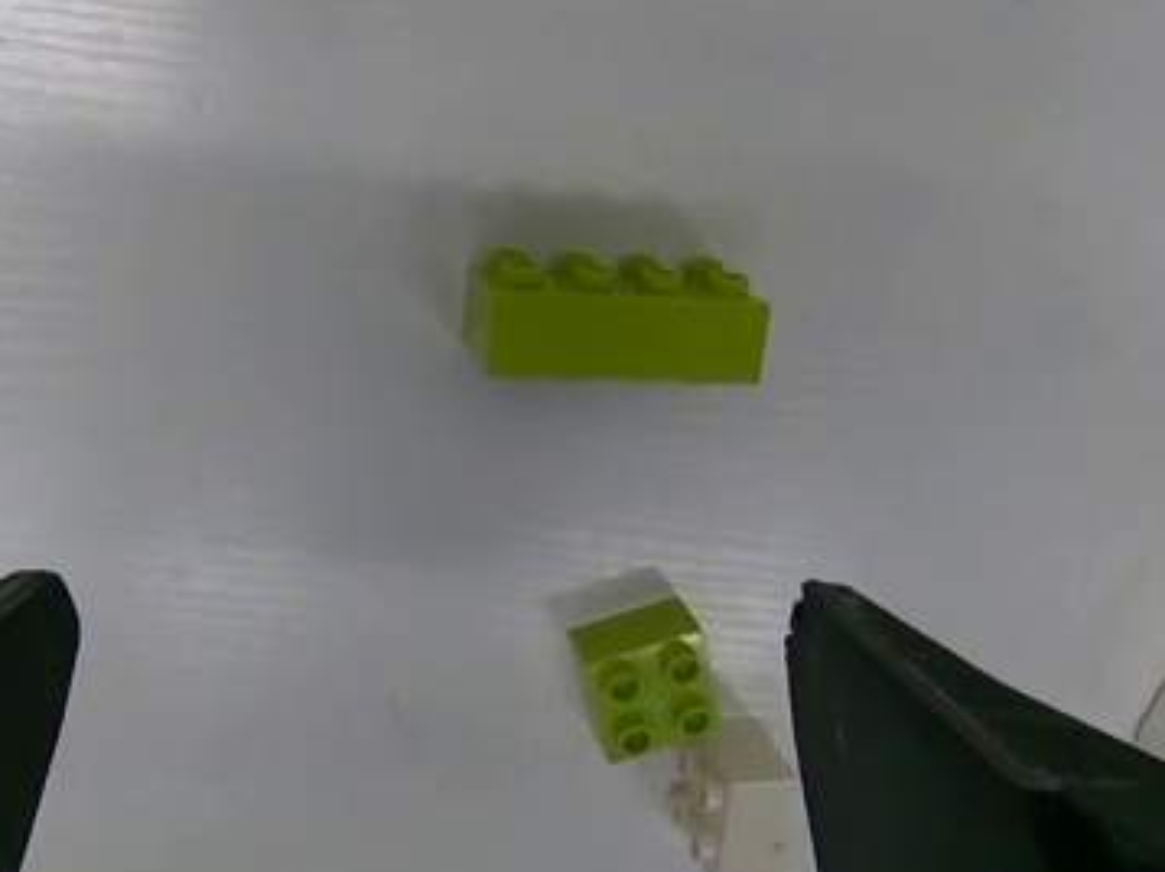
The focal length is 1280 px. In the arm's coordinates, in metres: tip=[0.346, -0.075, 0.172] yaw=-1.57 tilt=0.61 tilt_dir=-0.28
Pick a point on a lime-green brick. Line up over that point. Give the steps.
Lime-green brick: pixel (574, 320)
Spot straight below the gripper: (310, 337)
Error right in the image ≈ 0.055 m
Error up in the image ≈ 0.008 m
Image right, in the arm's axes = (cos(yaw), sin(yaw)) = (cos(-1.57), sin(-1.57)) = (0.001, -1.000)
Image up, in the arm's axes = (-sin(yaw), cos(yaw)) = (1.000, 0.001)
Move = error right · image right + error up · image up = 0.055 · (0.001, -1.000) + 0.008 · (1.000, 0.001) = (0.008, -0.055) m
New position = tip + move = (0.346, -0.075) + (0.008, -0.055) = (0.354, -0.130) m
Length of the move = √(0.008² + (-0.055)²) = 0.056 m
Lined up already (within 0.02 m)? 0.056 ≥ 0.02, so no
